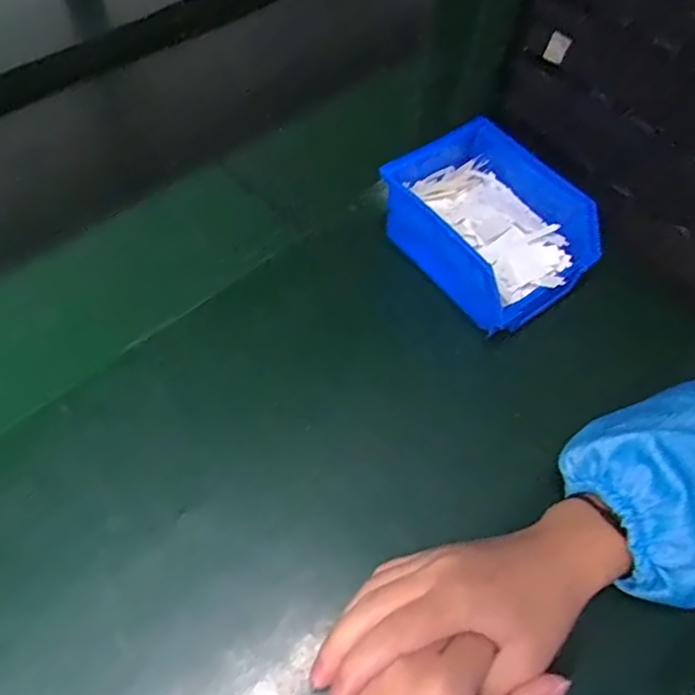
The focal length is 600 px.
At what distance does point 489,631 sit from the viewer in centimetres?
29.0

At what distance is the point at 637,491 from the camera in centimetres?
32.4

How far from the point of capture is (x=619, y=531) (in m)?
0.319

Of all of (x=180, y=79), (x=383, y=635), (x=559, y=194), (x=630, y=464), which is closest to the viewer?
(x=383, y=635)

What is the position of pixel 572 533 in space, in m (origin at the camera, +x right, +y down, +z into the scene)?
(0.124, 0.103, 0.329)

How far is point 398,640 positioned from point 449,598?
31 millimetres

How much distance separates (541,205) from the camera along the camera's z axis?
448mm

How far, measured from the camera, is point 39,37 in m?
0.969

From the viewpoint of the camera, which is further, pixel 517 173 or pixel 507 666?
pixel 517 173

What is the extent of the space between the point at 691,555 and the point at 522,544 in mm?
84

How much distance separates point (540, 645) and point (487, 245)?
0.853ft

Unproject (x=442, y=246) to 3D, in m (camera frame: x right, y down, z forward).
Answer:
(0.067, -0.071, 0.420)

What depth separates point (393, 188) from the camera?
1.434 ft

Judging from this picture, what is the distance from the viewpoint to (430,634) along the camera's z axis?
283 millimetres

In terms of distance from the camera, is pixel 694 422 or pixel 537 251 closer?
pixel 694 422

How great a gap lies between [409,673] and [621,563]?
12.8 cm

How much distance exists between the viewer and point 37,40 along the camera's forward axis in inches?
38.21

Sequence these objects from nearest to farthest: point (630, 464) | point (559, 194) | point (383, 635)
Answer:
point (383, 635), point (630, 464), point (559, 194)

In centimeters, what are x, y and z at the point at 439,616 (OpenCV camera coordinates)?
(4.4, 12.9, 28.6)

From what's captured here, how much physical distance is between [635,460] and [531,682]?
126 mm

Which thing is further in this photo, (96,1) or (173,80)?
(96,1)

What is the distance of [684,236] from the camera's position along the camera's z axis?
45.6cm
